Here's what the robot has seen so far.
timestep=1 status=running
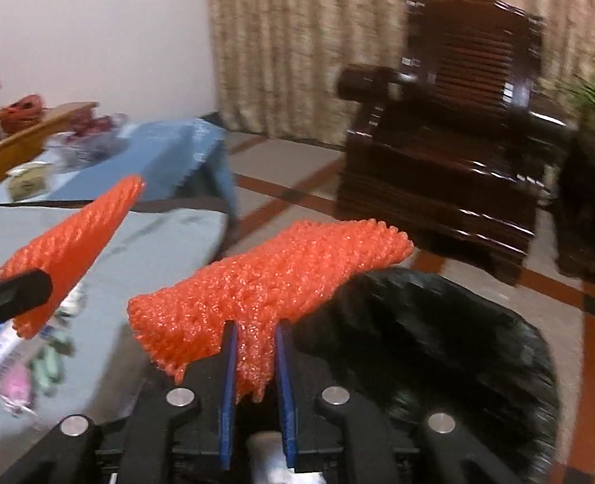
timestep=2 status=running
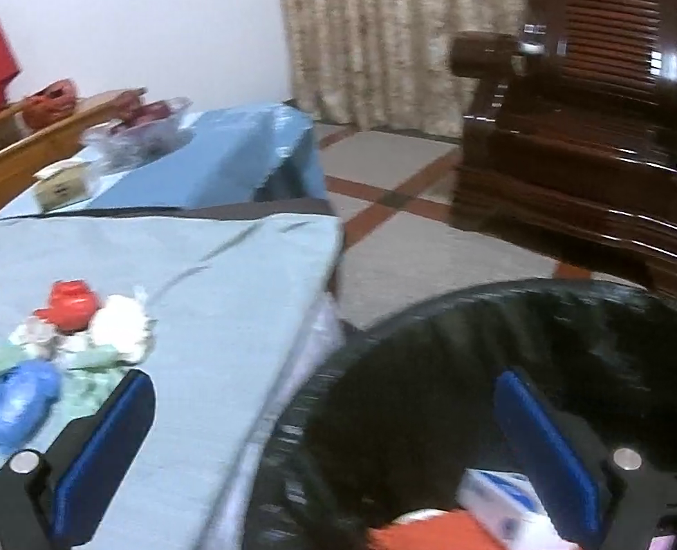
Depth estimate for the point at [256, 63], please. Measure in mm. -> 2296 millimetres.
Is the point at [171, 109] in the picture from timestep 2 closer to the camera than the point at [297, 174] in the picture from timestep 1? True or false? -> True.
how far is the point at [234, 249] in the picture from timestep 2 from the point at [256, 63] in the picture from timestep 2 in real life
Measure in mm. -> 2255 millimetres.
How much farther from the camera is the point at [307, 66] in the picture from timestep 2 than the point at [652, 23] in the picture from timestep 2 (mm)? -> 1395 millimetres.
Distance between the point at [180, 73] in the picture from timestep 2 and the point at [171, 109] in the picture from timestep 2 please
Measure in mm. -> 1358 millimetres.
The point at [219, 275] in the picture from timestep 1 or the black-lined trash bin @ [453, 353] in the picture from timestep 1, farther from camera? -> The black-lined trash bin @ [453, 353] in the picture from timestep 1.
